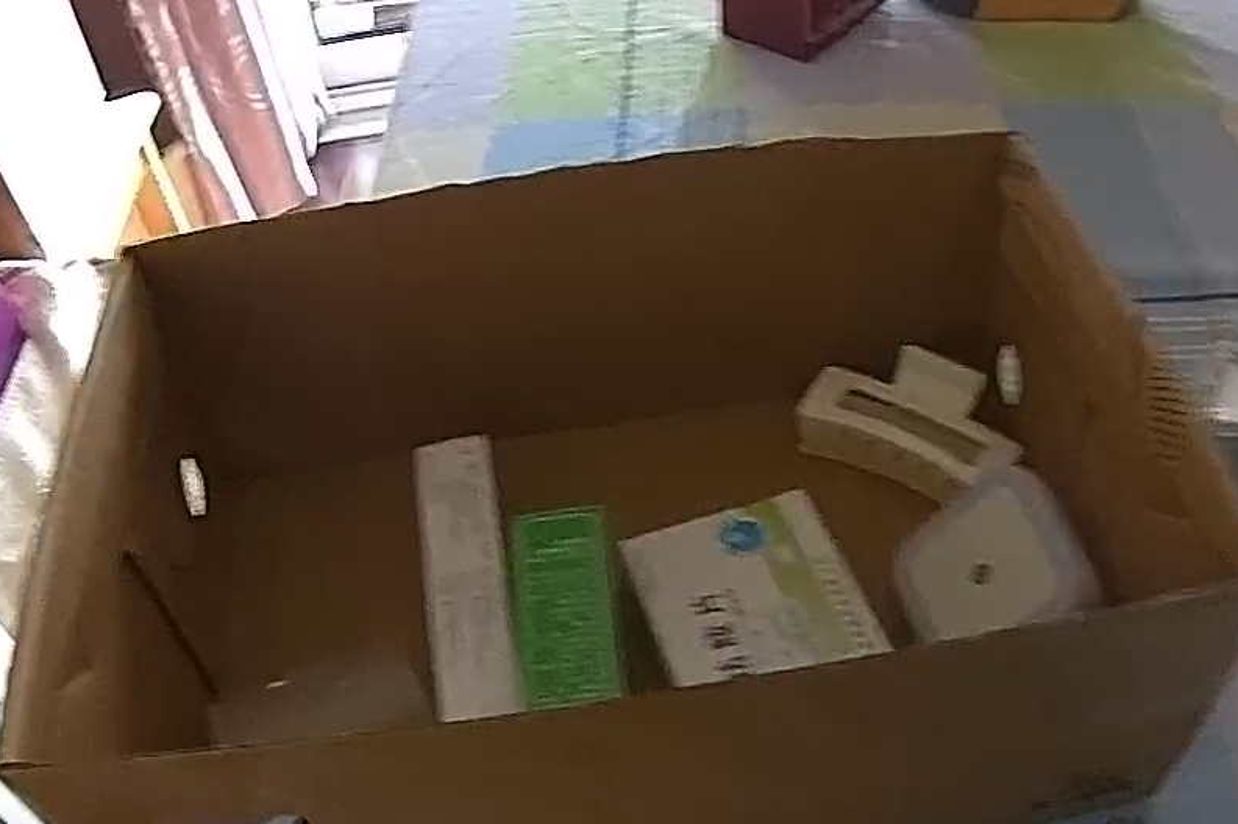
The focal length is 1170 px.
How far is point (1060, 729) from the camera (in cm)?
30.9
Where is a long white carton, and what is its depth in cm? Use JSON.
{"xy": [464, 575], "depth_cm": 38.3}
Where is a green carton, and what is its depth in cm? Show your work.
Location: (562, 606)
Edges: (512, 615), (622, 601)
Size in the image = √((622 − 512)² + (615 − 601)²) = 111 px
Real size ≈ 3.4 cm
Distance = focal length × real size / size in the image = 1170 × 3.4 / 111 = 35.8 cm
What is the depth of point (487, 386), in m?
0.447
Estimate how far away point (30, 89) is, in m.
1.048
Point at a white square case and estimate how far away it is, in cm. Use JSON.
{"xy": [992, 567], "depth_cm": 37.9}
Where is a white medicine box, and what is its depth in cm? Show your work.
Location: (753, 590)
Edges: (650, 625), (846, 568)
Size in the image = √((846 − 650)² + (625 − 568)²) = 204 px
Real size ≈ 7.0 cm
Distance = focal length × real size / size in the image = 1170 × 7.0 / 204 = 40.1 cm
